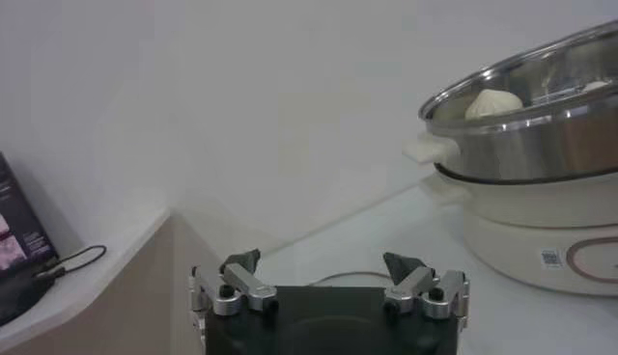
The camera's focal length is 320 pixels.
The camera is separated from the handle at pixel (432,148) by 37 cm.
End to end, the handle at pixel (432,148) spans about 7 cm.
